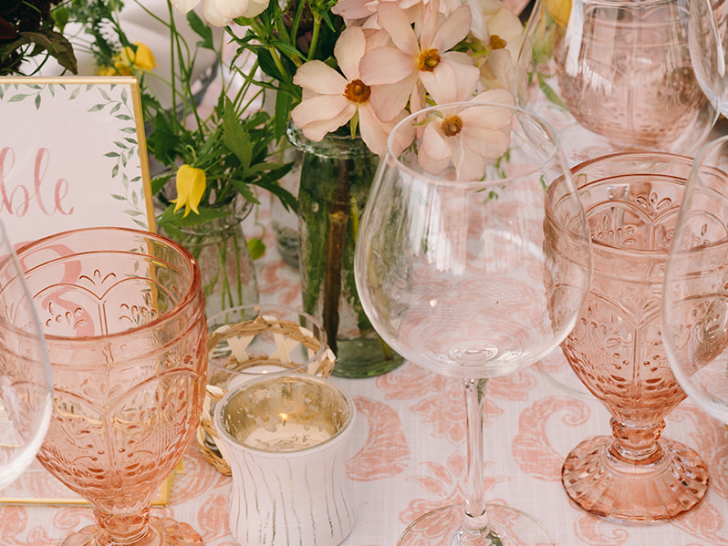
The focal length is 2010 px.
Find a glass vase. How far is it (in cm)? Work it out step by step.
Location: (337, 250)
Opposite edges: (322, 139), (351, 375)
Apparent span = √((351 - 322)² + (375 - 139)²) = 238 px
True span ≈ 11.9 cm
Depth = focal length · true span / apparent span = 2010 · 11.9 / 238 = 100.5 cm
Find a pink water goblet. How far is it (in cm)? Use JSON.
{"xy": [117, 404], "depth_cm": 87.2}
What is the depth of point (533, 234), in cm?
84.0
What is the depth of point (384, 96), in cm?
91.0
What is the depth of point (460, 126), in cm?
84.7
